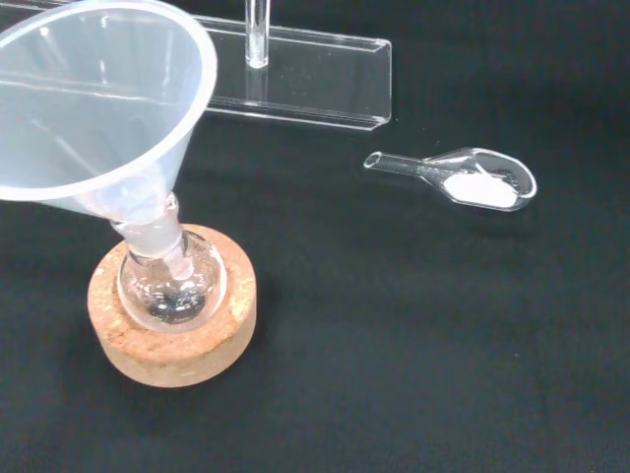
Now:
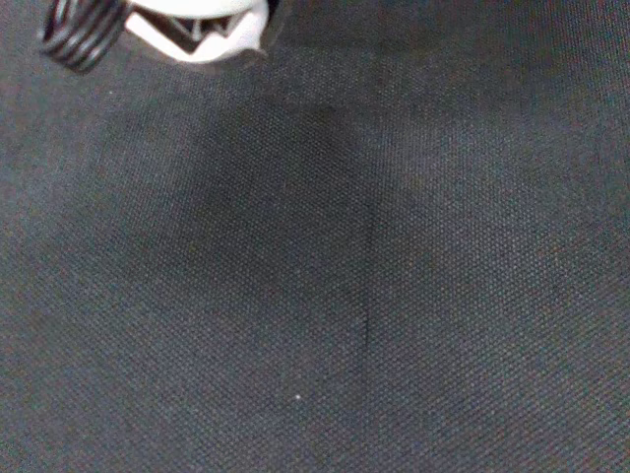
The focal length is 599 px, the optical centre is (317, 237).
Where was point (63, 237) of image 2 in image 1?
[424, 297]
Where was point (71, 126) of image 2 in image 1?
[412, 257]
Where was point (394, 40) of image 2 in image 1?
[523, 233]
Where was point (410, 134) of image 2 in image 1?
[537, 269]
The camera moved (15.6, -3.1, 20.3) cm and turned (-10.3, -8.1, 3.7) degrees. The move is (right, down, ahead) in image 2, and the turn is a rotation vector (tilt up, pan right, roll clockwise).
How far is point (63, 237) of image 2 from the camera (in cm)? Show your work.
In image 1: (424, 297)
Lens distortion: small
With the camera's turn undone = (424, 297) rotated by (10.3, 8.1, -3.7) degrees = (515, 179)
Shift in x = 515 - 63 = 452 px
Pixels from centre = 515 - 317 = 198 px
Depth = (focal length · move right - pixels from centre · move ahead) / shift = (599 · 15.6 - 198 · 20.3) / 452 = (9344.4 - 4019.4) / 452 = 5325 / 452 = 11.8 cm
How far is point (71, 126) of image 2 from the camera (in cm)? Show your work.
In image 1: (412, 257)
Lens distortion: small
With the camera's turn undone = (412, 257) rotated by (10.3, 8.1, -3.7) degrees = (501, 138)
Shift in x = 501 - 71 = 430 px
Pixels from centre = 501 - 317 = 184 px
Depth = (focal length · move right - pixels from centre · move ahead) / shift = (599 · 15.6 - 184 · 20.3) / 430 = (9344.4 - 3735.2) / 430 = 5609.2 / 430 = 13.0 cm
